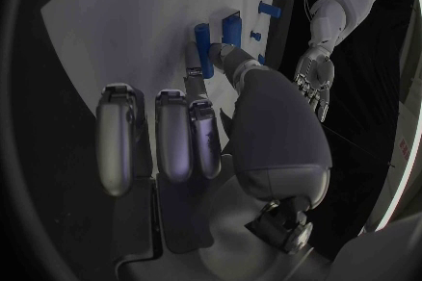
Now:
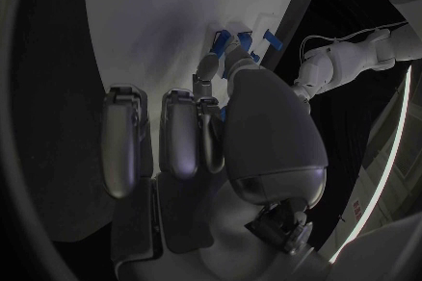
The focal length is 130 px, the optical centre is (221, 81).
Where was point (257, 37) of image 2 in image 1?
[251, 14]
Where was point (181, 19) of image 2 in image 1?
[156, 37]
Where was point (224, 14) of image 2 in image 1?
[203, 9]
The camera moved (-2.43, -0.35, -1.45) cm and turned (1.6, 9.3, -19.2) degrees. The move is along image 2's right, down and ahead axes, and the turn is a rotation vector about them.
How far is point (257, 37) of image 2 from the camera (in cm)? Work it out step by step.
Same point in image 1: (251, 14)
Lens distortion: too large to triangulate
Depth by eye ≈ 24.2 cm
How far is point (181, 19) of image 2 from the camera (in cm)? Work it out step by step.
Same point in image 1: (156, 37)
Lens distortion: too large to triangulate
Depth by eye ≈ 11.1 cm
